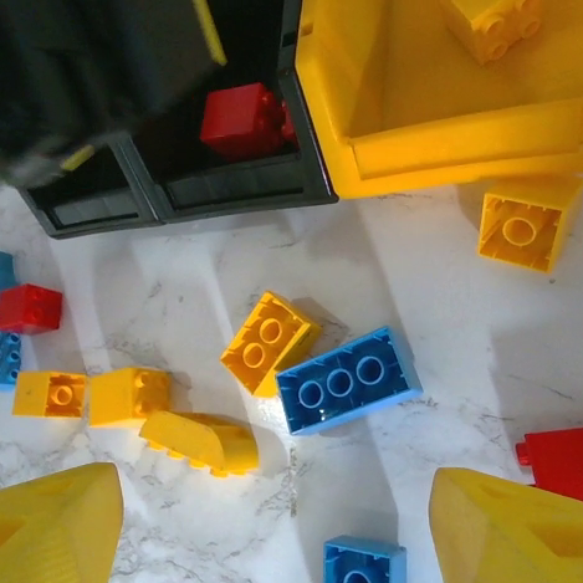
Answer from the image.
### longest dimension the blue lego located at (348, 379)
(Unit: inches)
approx. 2.6 inches

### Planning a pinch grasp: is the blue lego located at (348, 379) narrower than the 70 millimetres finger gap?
yes

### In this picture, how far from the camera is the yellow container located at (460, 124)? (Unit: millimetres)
approx. 201 millimetres

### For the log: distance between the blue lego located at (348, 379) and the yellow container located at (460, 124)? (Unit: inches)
approx. 4.8 inches

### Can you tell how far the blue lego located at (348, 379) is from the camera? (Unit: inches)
approx. 9.2 inches

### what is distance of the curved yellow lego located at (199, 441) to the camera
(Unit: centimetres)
approx. 25.3 centimetres

